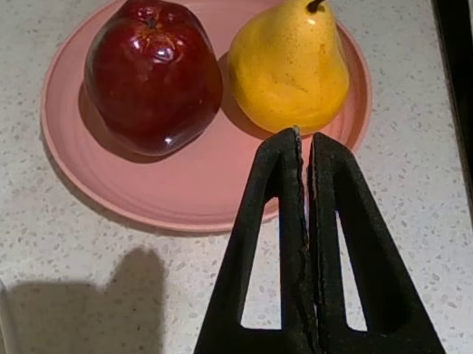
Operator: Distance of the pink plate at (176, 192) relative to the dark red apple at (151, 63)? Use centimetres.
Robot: 7.7 cm.
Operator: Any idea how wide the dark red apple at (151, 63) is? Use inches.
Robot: 2.8 in.
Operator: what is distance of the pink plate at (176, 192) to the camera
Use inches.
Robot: 12.7 in.
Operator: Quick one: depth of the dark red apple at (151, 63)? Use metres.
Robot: 0.278 m.
